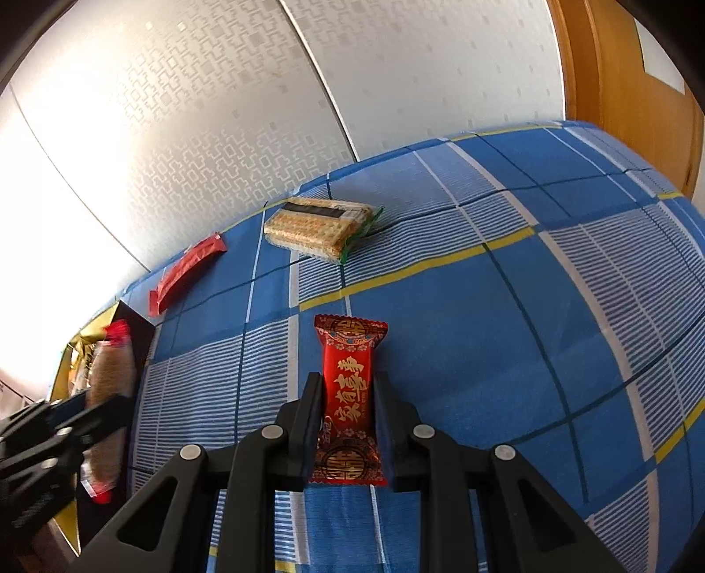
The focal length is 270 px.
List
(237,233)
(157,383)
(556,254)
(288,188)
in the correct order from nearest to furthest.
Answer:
(556,254) → (157,383) → (237,233) → (288,188)

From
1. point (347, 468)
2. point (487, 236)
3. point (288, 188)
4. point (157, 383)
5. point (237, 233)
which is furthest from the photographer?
point (288, 188)

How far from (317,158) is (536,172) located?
23.1 cm

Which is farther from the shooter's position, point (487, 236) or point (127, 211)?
point (127, 211)

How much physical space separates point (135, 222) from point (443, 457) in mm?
450

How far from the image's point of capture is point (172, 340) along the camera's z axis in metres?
0.205

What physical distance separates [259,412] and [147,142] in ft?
1.108

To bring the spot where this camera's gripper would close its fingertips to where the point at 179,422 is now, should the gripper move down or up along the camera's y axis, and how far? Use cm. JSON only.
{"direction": "down", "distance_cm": 4.5}

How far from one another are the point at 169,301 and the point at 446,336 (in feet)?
0.840

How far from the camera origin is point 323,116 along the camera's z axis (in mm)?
242

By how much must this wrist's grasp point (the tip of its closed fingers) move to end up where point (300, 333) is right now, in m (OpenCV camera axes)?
(-0.027, -0.020, 0.022)

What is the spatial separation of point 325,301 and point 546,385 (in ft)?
0.400

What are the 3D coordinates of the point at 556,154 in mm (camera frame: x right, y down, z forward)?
(187, -134, 158)

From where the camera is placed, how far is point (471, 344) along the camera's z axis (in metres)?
0.105

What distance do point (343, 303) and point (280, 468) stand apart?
10.0 cm

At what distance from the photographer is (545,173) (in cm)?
14.9

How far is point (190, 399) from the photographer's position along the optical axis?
0.158 meters

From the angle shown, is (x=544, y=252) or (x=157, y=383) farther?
(x=157, y=383)

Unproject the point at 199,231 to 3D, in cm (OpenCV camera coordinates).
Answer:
(-21.0, -10.4, 33.7)

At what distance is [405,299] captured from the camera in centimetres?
13.4

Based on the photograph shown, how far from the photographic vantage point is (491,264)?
4.94 inches

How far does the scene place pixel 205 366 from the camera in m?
0.170

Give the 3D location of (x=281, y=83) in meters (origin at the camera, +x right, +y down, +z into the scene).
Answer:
(-0.067, -0.231, 0.207)

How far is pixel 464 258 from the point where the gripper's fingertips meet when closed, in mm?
88

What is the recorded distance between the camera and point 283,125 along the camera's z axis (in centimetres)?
24.6

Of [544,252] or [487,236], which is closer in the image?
[544,252]

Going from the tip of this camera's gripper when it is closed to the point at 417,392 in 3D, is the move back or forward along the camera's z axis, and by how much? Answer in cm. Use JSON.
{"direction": "back", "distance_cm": 2.6}
